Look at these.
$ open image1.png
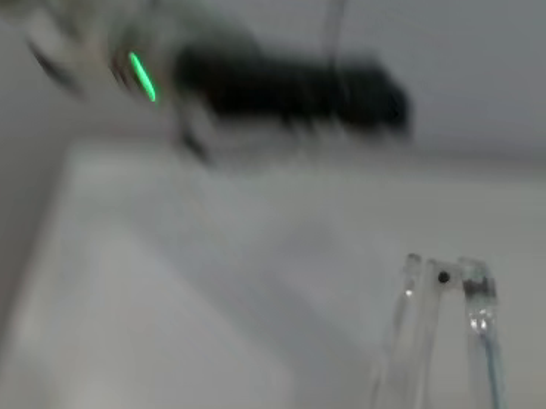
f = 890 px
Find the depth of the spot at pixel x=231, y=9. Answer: roughly 0.810m
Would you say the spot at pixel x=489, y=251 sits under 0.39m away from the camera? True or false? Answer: false
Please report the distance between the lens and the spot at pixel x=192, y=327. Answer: roughly 0.564m
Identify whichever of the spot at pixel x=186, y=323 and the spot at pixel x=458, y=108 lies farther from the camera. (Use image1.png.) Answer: the spot at pixel x=458, y=108
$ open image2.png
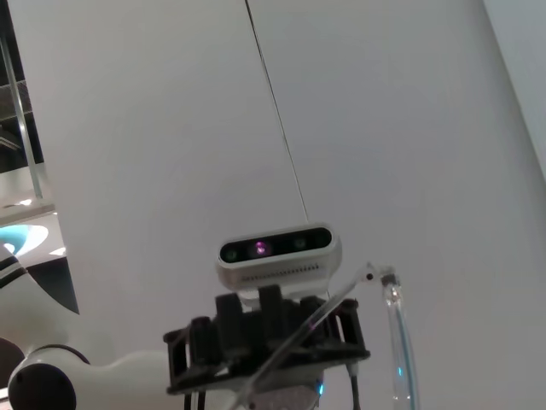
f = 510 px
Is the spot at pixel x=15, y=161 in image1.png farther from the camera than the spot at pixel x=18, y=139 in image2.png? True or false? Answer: false
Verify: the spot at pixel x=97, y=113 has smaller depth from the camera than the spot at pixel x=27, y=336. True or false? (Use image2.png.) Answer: false
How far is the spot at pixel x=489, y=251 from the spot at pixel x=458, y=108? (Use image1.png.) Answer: roughly 0.220m
